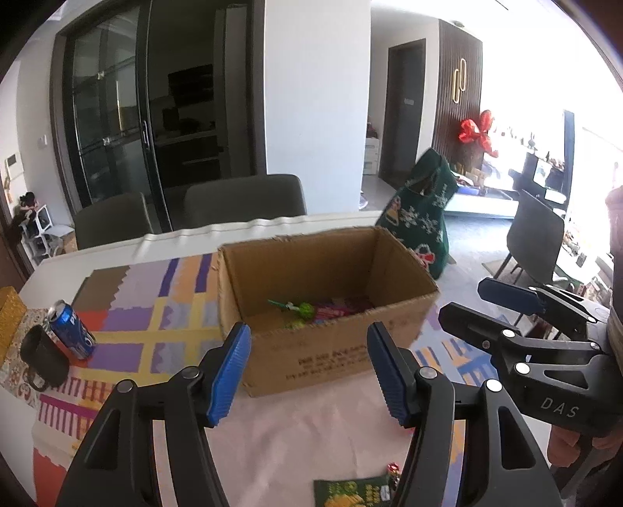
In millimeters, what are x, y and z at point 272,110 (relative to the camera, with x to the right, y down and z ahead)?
(-197, -839, 1096)

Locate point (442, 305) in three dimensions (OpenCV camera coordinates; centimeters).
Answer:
(26.3, 7.8, 41.4)

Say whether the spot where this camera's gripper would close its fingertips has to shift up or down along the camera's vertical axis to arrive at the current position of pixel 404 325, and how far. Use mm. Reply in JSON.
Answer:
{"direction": "down", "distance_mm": 33}

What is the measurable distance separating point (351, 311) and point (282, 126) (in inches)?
45.94

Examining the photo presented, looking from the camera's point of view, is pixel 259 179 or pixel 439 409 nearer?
pixel 439 409

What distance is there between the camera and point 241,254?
0.306 metres

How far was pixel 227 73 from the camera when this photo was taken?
3.455 ft

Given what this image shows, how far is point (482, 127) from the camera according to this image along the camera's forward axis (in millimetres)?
1804

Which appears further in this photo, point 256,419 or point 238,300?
point 238,300

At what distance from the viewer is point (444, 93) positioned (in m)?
1.670

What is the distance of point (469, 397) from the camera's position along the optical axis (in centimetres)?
6.3

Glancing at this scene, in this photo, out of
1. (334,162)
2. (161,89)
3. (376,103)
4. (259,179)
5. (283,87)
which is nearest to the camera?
(259,179)

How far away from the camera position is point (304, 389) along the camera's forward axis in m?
0.296

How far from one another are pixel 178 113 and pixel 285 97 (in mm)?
2614

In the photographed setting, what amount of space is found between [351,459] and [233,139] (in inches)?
63.88

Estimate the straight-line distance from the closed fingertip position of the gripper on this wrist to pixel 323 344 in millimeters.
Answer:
104

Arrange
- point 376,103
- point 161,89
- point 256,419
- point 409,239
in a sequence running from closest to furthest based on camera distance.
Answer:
point 256,419 → point 409,239 → point 161,89 → point 376,103

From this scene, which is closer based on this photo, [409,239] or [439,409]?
[439,409]

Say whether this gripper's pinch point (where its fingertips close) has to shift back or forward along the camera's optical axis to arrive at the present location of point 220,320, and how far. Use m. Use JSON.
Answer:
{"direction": "forward", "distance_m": 0.071}

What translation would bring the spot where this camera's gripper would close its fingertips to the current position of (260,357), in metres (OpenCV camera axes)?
(-0.046, 0.052, 0.082)

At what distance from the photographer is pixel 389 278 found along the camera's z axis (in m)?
0.341

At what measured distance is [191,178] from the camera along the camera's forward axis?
2905 millimetres

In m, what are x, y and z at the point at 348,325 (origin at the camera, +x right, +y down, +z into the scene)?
(0.037, 0.056, 0.215)

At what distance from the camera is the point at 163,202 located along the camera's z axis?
1.366 meters

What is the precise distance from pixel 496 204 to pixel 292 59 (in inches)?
106.15

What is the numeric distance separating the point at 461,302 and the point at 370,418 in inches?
12.14

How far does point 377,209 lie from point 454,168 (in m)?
1.041
